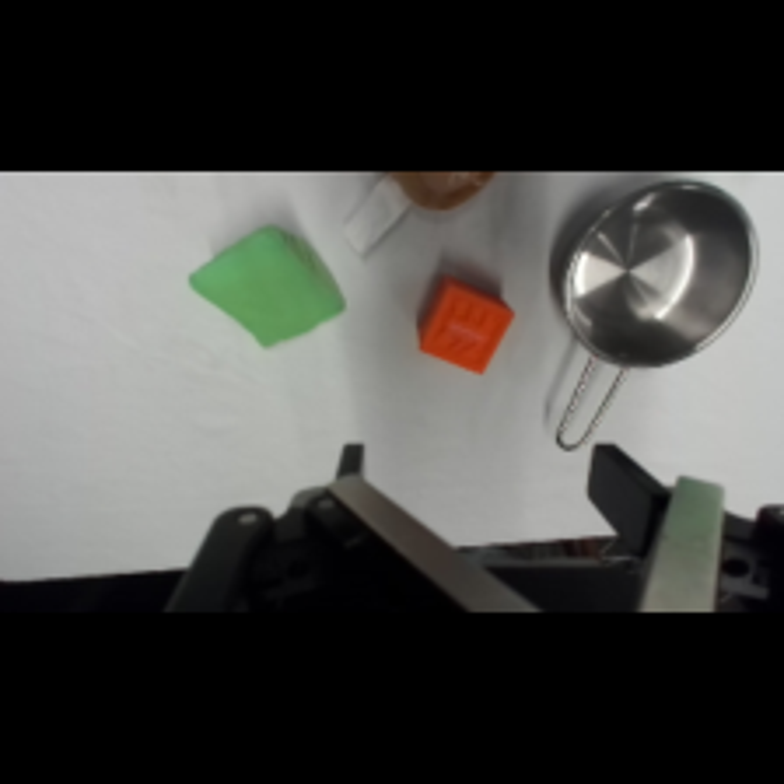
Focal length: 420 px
From this photo, how wide is the grass-green block at (267, 285)? Measure in meters. Roughly is fine. 0.08
From this photo, how wide is the red cube at (463, 323)? Measure in meters. Roughly is fine. 0.06
From this vantage point, how far off is the red cube at (463, 323)? Measure in meters. Roughly is fine. 0.33
Distance of the red cube at (463, 323) relative to the pan at (656, 267)? Measure in meters. Roughly is fine. 0.17
